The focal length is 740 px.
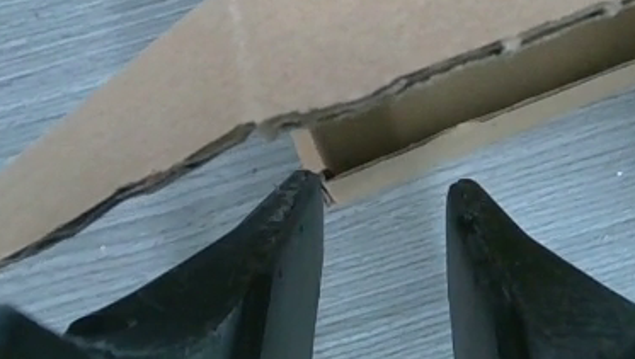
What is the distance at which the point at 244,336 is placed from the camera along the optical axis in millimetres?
78

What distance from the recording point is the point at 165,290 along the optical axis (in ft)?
0.307

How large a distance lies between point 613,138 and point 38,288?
19.4 cm

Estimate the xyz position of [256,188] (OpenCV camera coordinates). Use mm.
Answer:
(-19, 2, 247)

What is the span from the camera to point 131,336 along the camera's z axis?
76 mm

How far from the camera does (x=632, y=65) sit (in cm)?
21.8

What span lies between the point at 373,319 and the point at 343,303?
11mm

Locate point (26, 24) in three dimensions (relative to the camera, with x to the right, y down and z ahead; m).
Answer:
(-0.101, -0.055, 0.264)

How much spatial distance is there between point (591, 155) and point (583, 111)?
0.050 ft

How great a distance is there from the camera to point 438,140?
19.0 centimetres

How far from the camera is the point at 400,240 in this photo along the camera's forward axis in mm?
240

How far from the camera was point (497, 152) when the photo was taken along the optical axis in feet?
0.788

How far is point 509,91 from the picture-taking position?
0.772ft

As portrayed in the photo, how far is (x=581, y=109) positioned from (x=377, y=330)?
0.099m

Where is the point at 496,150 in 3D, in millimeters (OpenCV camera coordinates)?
(60, -10, 240)

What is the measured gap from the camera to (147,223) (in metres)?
0.249

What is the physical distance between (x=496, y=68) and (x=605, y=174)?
50mm
